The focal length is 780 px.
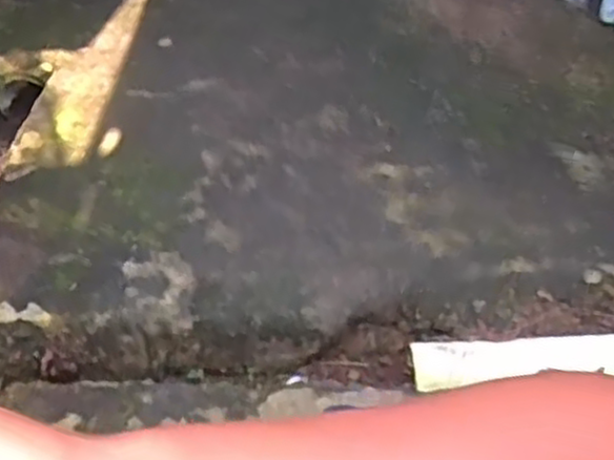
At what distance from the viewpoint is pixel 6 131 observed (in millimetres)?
1777

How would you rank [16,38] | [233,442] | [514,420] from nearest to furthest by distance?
[233,442]
[514,420]
[16,38]

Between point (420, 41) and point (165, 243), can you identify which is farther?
point (420, 41)

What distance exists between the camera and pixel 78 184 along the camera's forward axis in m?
1.360

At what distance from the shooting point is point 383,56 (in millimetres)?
1584

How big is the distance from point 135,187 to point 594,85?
0.908 m

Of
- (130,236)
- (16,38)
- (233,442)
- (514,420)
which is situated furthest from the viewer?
(16,38)

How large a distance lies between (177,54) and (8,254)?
608mm

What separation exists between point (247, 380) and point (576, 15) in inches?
44.18

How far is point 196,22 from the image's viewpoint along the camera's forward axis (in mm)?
1743

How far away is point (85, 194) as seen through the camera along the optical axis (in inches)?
52.36

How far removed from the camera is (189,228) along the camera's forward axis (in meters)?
1.265

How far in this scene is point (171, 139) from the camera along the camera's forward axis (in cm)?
139.3

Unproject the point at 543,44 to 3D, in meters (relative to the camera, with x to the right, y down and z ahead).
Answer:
(0.506, -0.403, 1.688)

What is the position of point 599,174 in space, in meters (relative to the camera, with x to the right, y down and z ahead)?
(0.471, -0.093, 1.298)

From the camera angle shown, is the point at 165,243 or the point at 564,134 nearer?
the point at 165,243

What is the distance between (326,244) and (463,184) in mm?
272

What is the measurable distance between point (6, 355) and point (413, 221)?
0.650 m

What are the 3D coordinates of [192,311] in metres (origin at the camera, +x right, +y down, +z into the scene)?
(-0.168, 0.117, 1.137)

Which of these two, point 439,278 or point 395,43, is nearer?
point 439,278

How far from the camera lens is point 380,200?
4.168ft

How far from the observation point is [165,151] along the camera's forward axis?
139.5cm

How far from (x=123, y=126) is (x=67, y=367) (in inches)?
22.47
